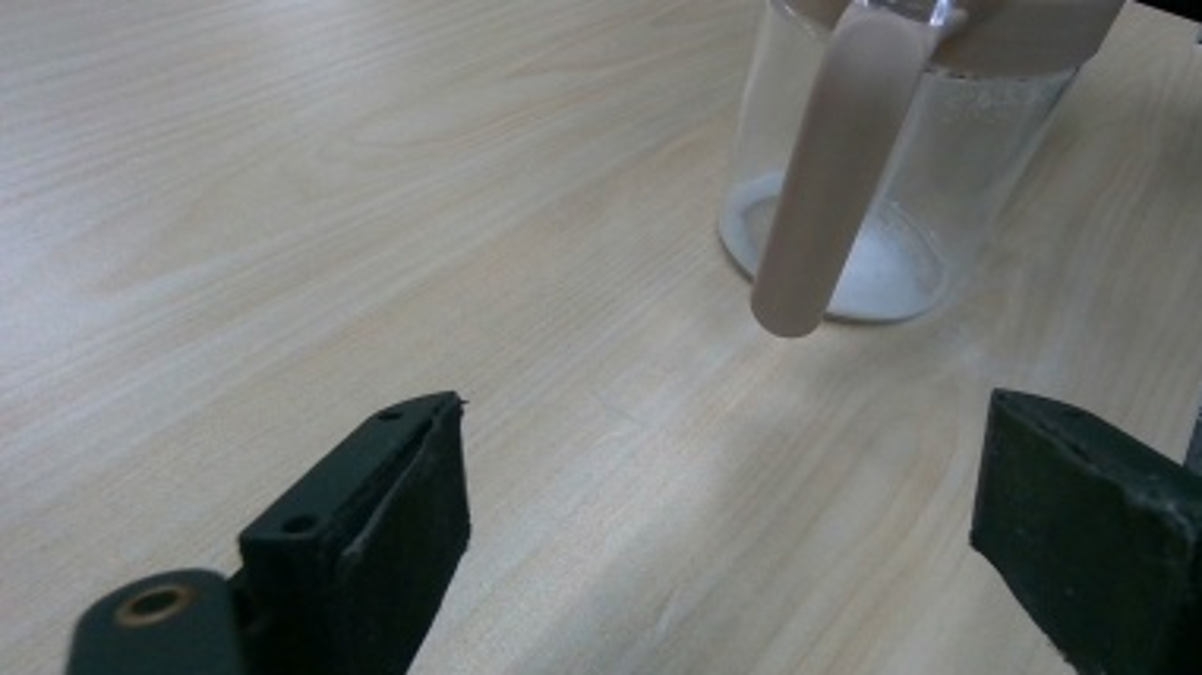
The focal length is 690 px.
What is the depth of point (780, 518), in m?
0.156
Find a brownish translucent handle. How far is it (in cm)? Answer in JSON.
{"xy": [878, 48], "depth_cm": 12.0}
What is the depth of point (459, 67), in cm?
26.9
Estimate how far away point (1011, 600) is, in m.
0.150
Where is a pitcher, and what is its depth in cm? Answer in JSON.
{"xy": [903, 93], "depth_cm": 12.2}
